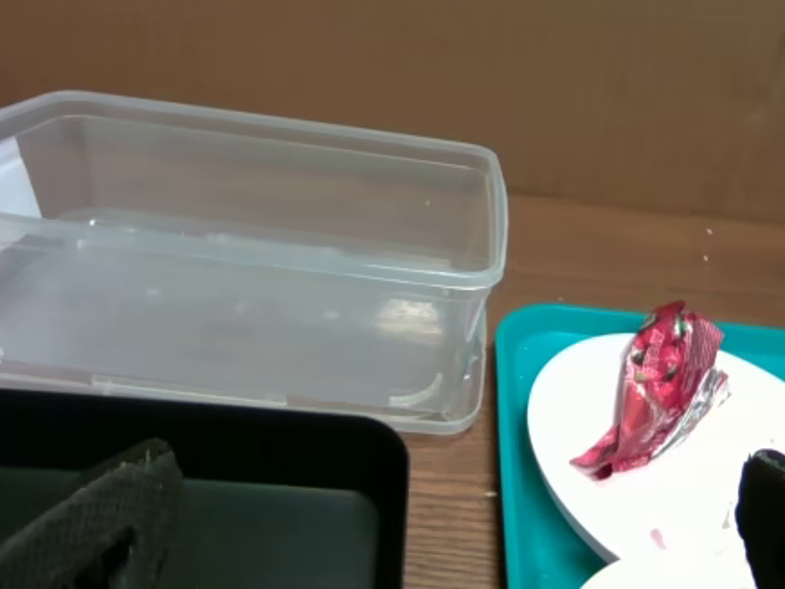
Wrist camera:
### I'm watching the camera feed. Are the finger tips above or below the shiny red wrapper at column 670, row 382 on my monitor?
below

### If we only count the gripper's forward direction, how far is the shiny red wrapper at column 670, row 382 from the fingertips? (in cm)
20.3 cm

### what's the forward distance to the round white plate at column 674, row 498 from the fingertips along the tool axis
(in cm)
14.4 cm

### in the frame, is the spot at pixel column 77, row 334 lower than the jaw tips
no

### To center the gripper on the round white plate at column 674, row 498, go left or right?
right

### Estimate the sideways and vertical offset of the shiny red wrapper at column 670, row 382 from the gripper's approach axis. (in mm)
120 mm to the right / 137 mm down

